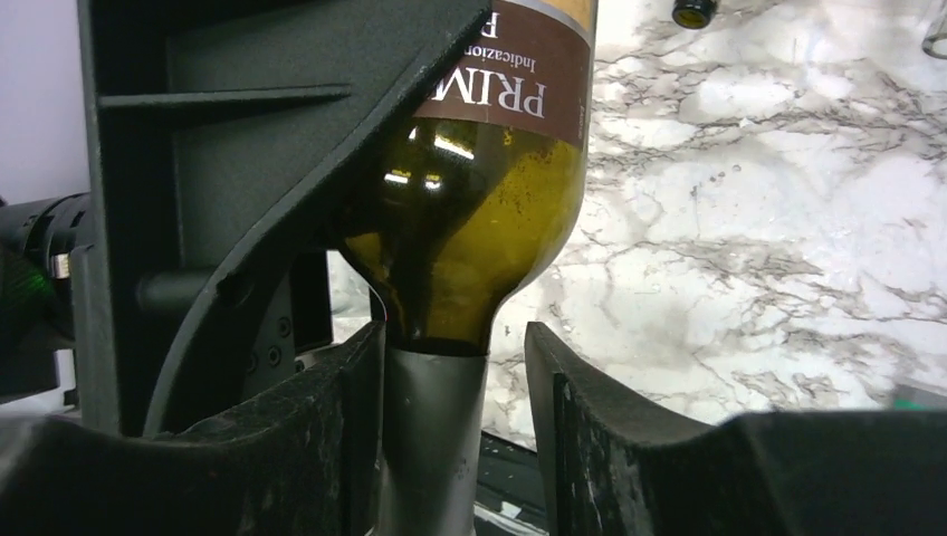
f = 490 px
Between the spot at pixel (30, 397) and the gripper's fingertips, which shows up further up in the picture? the gripper's fingertips
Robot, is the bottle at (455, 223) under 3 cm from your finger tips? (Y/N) N
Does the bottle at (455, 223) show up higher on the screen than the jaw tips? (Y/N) Y
